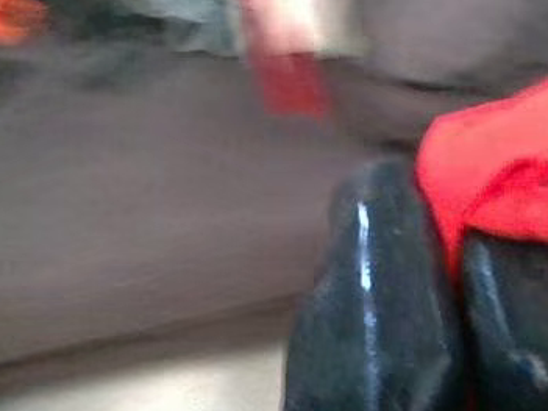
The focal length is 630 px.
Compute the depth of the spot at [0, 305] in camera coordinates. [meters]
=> approximately 0.796 meters
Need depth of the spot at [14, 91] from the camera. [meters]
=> approximately 0.833 meters
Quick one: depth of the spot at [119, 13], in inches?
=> approximately 32.1 inches
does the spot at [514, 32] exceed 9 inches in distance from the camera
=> yes
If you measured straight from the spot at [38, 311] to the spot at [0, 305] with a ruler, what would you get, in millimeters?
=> approximately 42 millimeters
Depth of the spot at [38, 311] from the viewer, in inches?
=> approximately 31.5 inches
